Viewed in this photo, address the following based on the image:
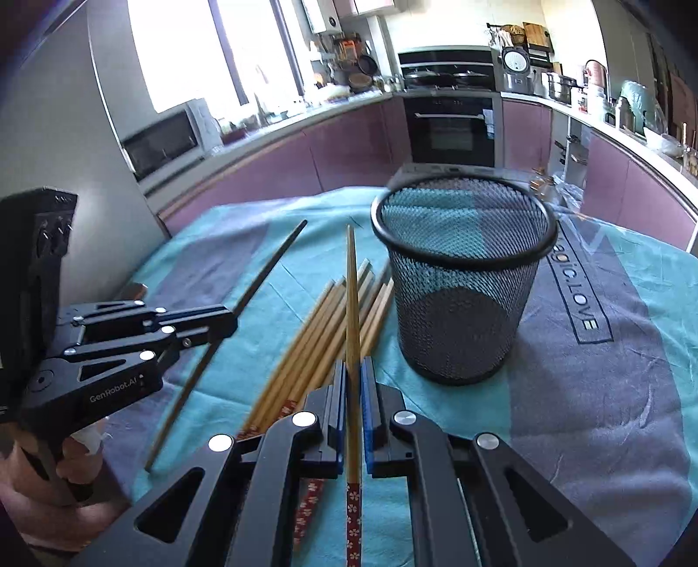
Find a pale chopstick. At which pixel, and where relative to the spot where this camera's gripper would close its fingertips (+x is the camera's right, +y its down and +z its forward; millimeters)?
[351,288], offset (-1, -44, 17)

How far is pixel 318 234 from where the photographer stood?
297 millimetres

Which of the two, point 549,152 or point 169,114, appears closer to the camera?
point 169,114

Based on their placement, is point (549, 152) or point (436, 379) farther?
point (549, 152)

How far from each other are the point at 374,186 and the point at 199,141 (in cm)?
126.9

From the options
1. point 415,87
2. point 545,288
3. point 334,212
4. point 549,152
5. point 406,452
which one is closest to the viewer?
point 406,452

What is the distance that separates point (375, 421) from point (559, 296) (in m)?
0.20

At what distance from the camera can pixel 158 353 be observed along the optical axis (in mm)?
101

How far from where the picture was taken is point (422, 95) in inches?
65.82

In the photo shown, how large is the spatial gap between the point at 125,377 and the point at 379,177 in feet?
6.54

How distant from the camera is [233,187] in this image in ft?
2.35

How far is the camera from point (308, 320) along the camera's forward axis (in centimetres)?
20.7

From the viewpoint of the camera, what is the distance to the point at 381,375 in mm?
168

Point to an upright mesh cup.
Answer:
(462, 305)

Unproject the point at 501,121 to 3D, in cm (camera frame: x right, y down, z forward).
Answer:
(120.8, -144.9, 152.6)

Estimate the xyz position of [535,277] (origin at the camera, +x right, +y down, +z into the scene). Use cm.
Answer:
(16.0, -2.2, 19.1)

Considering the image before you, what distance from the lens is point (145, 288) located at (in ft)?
1.07

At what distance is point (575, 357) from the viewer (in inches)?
5.27
